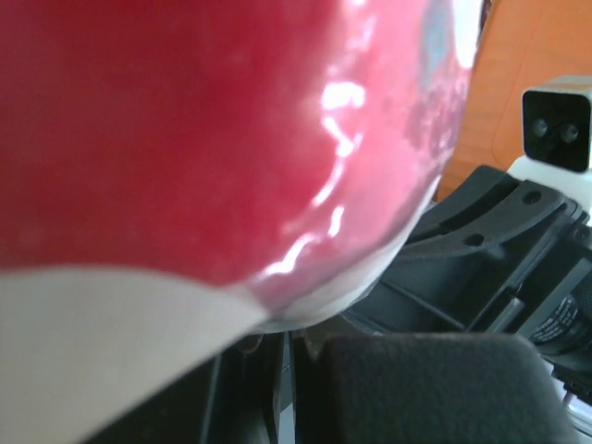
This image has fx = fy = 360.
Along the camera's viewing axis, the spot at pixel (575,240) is 16.2 cm out.
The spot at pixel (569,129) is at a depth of 18.1 cm.
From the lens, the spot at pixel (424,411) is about 3.0 cm away.
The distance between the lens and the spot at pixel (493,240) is 16.2 cm.
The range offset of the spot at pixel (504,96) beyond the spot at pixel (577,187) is 16.3 cm.
